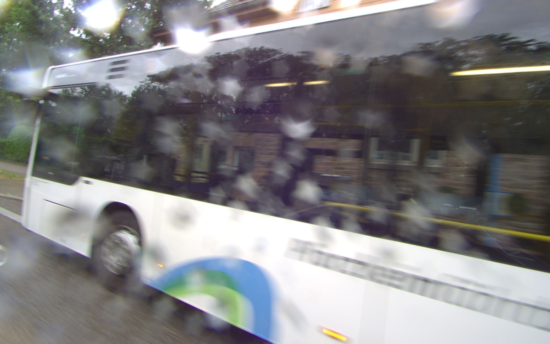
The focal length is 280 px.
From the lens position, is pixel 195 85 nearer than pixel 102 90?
Yes

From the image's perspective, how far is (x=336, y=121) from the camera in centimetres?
416

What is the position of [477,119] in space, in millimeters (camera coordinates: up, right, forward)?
(683, 2361, 3313)

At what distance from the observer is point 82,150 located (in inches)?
142

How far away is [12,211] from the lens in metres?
6.59

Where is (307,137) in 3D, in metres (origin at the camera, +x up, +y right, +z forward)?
(0.31, 0.24, 2.14)

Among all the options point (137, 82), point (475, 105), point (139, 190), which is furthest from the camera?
point (137, 82)

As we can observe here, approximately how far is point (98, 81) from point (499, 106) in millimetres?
4270

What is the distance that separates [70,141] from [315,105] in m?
3.48

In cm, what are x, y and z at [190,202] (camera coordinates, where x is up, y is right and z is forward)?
(-20, -80, 266)

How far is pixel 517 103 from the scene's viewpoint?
7.20 feet

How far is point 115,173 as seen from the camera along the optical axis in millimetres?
3242

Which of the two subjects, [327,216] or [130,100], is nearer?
[327,216]

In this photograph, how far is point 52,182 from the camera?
3.84 m

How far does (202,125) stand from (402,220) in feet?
8.41

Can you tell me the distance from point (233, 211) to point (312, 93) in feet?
8.98

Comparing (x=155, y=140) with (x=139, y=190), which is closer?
(x=139, y=190)

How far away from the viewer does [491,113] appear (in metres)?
3.24

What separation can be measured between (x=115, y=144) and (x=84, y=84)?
0.81m

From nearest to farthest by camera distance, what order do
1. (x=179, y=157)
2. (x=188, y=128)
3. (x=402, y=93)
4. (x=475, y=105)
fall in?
(x=402, y=93) → (x=475, y=105) → (x=188, y=128) → (x=179, y=157)

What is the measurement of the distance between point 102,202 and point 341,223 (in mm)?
2743

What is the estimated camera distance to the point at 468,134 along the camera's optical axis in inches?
137

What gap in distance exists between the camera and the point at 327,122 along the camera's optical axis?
421 centimetres
